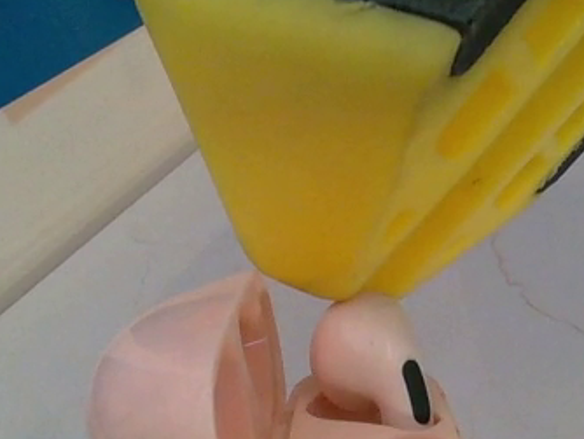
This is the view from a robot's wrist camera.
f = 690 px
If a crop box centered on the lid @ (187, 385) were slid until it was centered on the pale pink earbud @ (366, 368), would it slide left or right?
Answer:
Right.
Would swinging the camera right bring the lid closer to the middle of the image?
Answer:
No.
